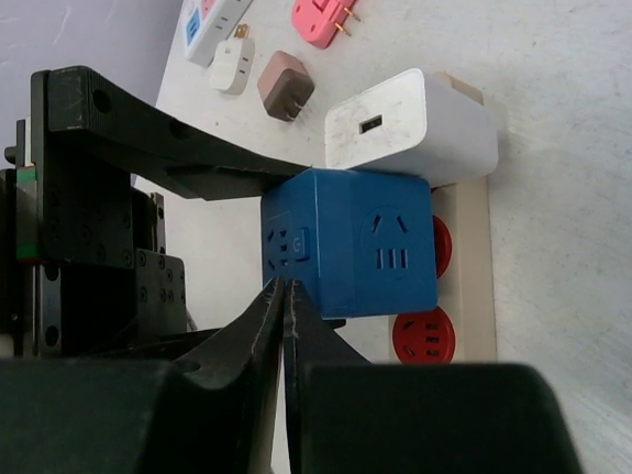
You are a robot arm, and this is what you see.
the camera and the spot at pixel [183, 179] less than 0.11 metres apart?
no
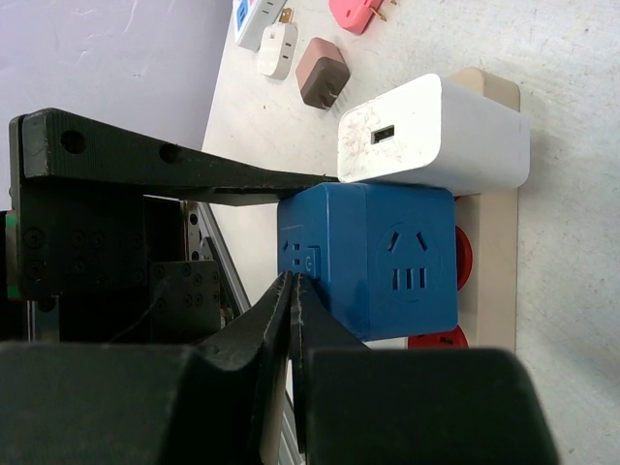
the camera and the spot at pixel [237, 111] less than 1 metre apart?
yes
